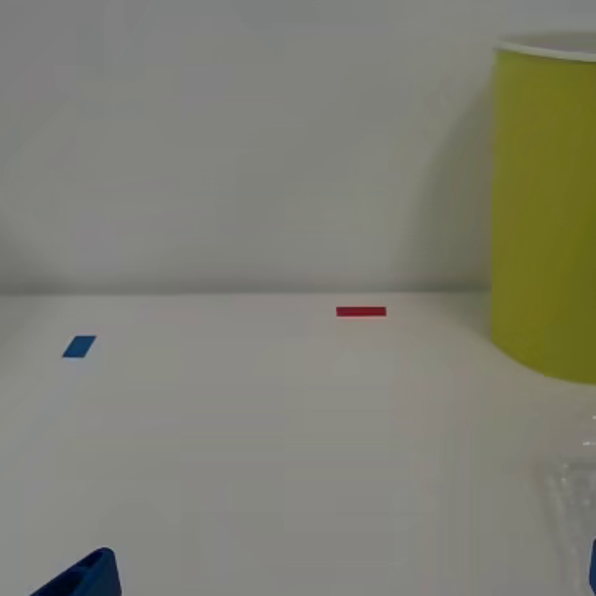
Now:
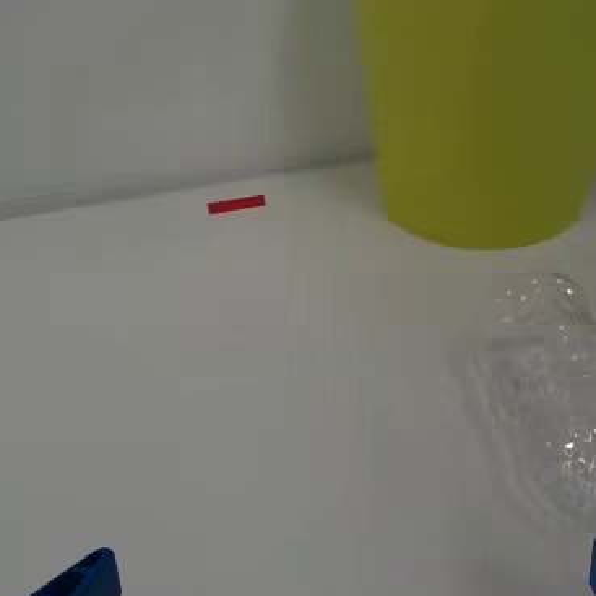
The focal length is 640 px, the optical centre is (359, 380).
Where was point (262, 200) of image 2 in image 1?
[383, 311]
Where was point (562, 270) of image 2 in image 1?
out of view
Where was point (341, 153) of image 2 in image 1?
[460, 283]
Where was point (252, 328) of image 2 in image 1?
[362, 411]
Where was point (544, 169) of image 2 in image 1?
out of view
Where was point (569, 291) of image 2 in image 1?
out of view
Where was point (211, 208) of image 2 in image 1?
[342, 311]
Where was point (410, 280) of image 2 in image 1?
[505, 394]
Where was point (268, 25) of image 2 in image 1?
[417, 174]
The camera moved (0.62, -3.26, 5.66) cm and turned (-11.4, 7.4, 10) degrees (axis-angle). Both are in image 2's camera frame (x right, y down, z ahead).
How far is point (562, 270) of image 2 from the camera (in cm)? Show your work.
Same point in image 1: out of view, so can't triangulate
Estimated depth ≈ 43.4 cm
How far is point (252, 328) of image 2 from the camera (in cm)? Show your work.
Same point in image 1: (362, 411)
Lens distortion: small
Corrected for the turn = (362, 411) rotated by (11.4, -7.4, -10) degrees = (273, 289)
Parallax in y = 289 - 328 = -39 px
Pixels from centre = 289 - 380 = -91 px
Depth = (focal length × move down - pixels from centre × move ahead) / parallax = (640 × (-3.26) - (-91) × 5.66) / (-39) = (-2086.4 - (-515.06)) / (-39) = -1571.34 / (-39) = 40.3 cm
